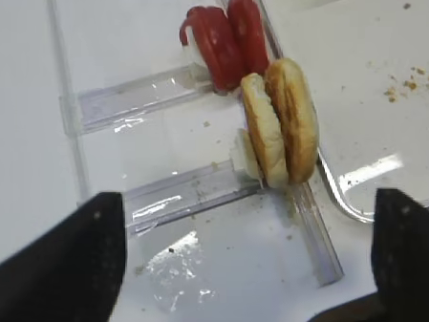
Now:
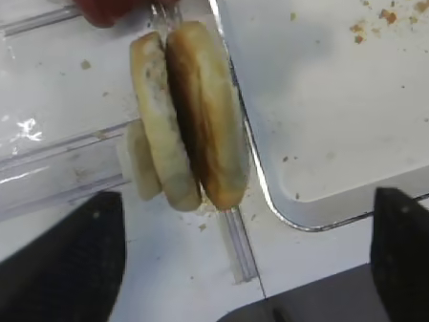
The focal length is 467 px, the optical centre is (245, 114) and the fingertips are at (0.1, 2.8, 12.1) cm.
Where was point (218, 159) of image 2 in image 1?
[298, 116]
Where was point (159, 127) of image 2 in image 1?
[261, 103]
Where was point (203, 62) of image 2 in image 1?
[287, 67]
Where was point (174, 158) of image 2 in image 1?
[272, 120]
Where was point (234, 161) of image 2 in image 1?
[310, 114]
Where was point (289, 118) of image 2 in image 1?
[349, 153]
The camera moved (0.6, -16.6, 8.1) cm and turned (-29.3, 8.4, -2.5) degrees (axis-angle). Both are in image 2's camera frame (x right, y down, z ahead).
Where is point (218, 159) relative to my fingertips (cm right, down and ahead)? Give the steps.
Same point in image 1: (298, 116)
Lens distortion: small
Corrected for the turn = (298, 116) rotated by (29.3, -8.4, 2.5) degrees = (236, -144)
Disparity in y = -144 - 159 = -303 px
Pixels from centre = -144 - 114 = -258 px
Depth = (focal length * move down - pixels from centre * move ahead) / disparity = (467 * (-16.6) - (-258) * 8.1) / (-303) = (-7752.2 - (-2089.8)) / (-303) = -5662.4 / (-303) = 18.7 cm
Right of the camera = (x - centre x) * depth / focal length = (218 - 245) * 18.7 / 467 = -1.1 cm
Down from the camera = (y - centre y) * depth / focal length = (159 - 114) * 18.7 / 467 = 1.8 cm
Offset = (right, down, depth) - fingertips = (-1.1, 1.8, 18.7) - (0.1, 2.8, 12.1) = (-1.2, -1.0, 6.6) cm
Is that point where the fingertips would close? no
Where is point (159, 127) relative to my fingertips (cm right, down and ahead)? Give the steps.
Same point in image 1: (261, 103)
Lens distortion: small
Corrected for the turn = (261, 103) rotated by (29.3, -8.4, 2.5) degrees = (194, -165)
Disparity in y = -165 - 127 = -292 px
Pixels from centre = -165 - 114 = -279 px
Depth = (focal length * move down - pixels from centre * move ahead) / disparity = (467 * (-16.6) - (-279) * 8.1) / (-292) = (-7752.2 - (-2259.9)) / (-292) = -5492.3 / (-292) = 18.8 cm
Right of the camera = (x - centre x) * depth / focal length = (159 - 245) * 18.8 / 467 = -3.5 cm
Down from the camera = (y - centre y) * depth / focal length = (127 - 114) * 18.8 / 467 = 0.5 cm
Offset = (right, down, depth) - fingertips = (-3.5, 0.5, 18.8) - (0.1, 2.8, 12.1) = (-3.6, -2.3, 6.7) cm
Is that point where the fingertips would close? no
